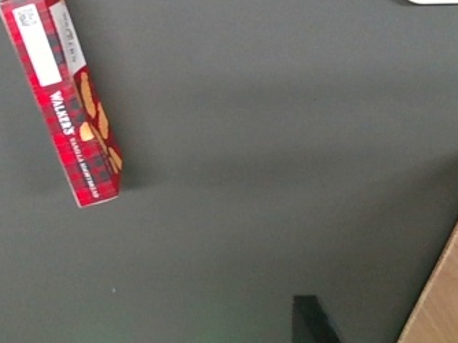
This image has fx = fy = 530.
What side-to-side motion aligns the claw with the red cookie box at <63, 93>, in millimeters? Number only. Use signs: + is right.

-87

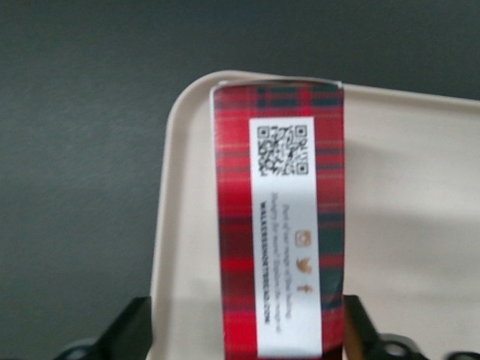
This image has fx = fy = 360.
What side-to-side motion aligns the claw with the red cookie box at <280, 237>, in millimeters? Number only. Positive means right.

15

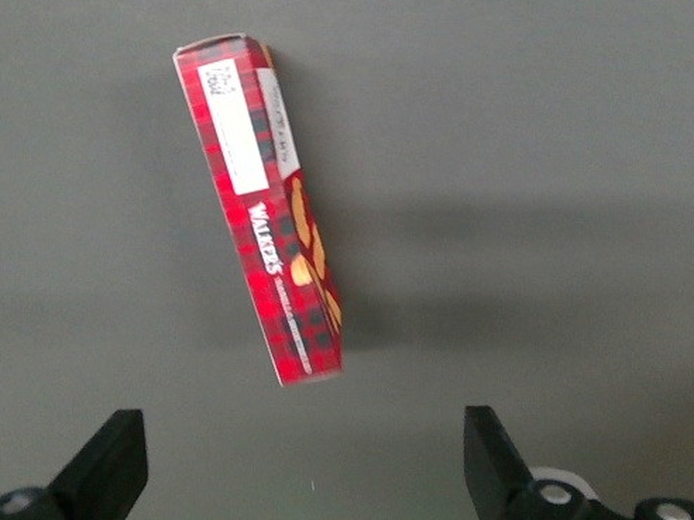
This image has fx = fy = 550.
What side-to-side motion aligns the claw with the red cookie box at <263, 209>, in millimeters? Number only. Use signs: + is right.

-32

